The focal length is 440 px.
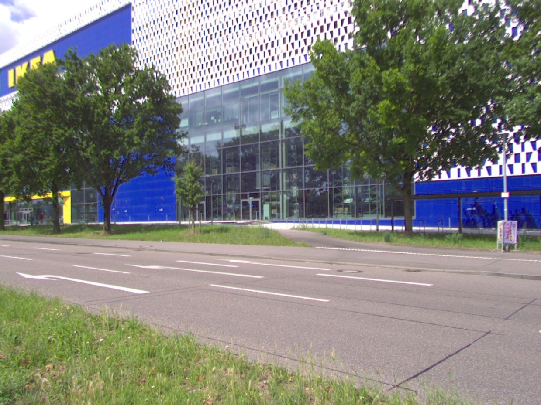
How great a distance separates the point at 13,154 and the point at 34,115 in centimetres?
720

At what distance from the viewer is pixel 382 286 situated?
9.49 m

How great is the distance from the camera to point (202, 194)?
1154 inches

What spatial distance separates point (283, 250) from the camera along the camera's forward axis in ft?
64.4

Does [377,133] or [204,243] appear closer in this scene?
[377,133]

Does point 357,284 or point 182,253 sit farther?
point 182,253

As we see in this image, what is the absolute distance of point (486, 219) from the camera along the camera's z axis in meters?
34.0

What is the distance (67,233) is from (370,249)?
32.1m

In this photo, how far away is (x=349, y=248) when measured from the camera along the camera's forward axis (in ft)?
66.0

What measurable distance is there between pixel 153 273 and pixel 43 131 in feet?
85.3

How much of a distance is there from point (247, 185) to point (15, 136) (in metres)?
32.2

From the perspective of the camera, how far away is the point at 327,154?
26.2 meters

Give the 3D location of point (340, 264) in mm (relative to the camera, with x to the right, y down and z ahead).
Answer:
(2438, 2125, 15330)

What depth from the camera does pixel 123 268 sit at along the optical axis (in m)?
12.7

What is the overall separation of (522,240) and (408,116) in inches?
276

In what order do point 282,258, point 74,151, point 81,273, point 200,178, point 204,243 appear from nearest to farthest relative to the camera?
point 81,273
point 282,258
point 204,243
point 200,178
point 74,151

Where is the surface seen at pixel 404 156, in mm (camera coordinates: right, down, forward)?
(7665, -2566, 25510)

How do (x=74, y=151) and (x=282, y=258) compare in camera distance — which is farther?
(x=74, y=151)

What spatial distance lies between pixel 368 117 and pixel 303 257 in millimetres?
9331

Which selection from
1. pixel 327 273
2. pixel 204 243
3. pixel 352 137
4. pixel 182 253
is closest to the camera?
pixel 327 273

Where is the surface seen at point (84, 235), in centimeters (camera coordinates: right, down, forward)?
(-1598, 274, 3660)

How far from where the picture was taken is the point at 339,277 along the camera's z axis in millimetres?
11229

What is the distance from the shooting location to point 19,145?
36.1m
